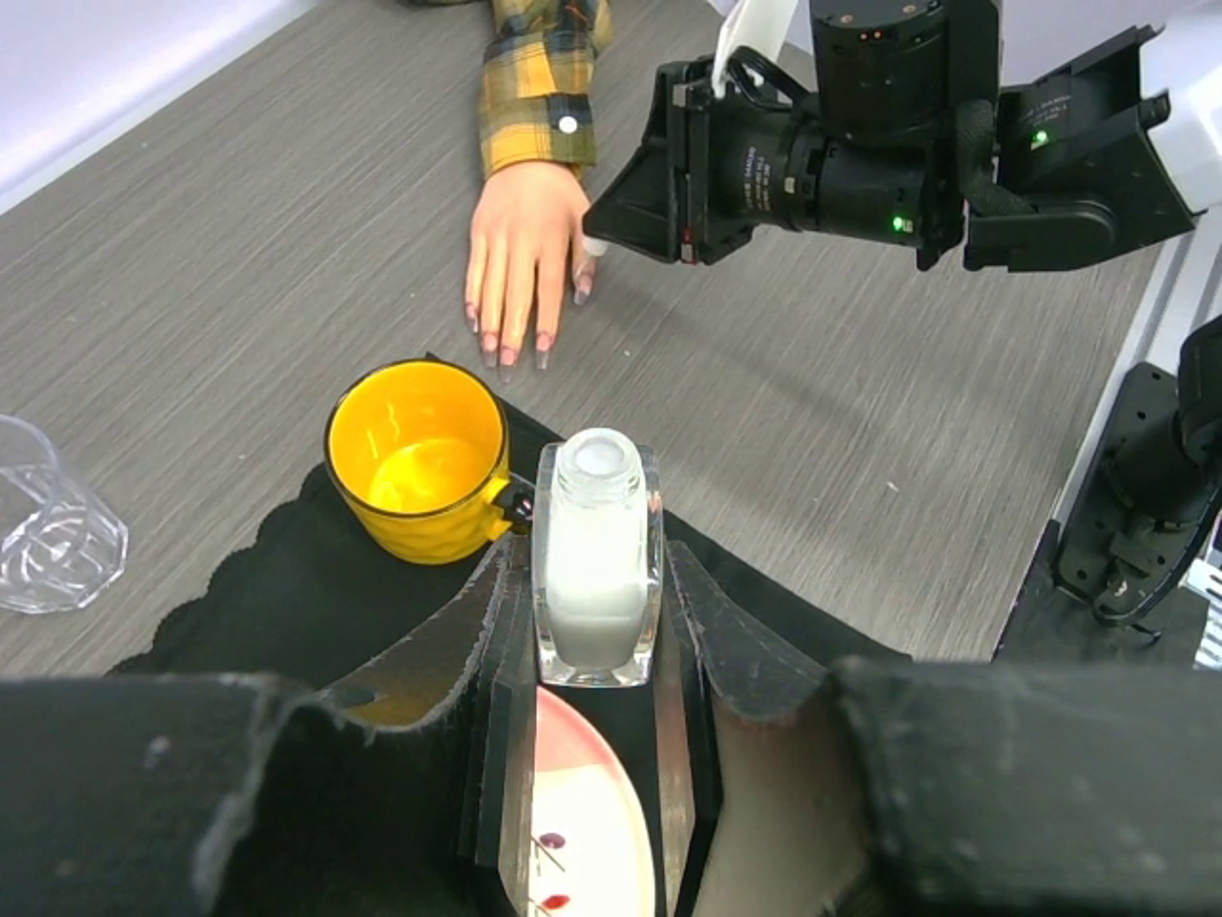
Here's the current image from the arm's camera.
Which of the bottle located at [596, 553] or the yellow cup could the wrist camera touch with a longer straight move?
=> The yellow cup.
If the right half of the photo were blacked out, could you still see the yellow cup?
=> Yes.
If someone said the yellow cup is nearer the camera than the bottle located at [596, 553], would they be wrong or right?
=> Wrong.
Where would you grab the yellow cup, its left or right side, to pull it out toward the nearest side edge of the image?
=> Left.
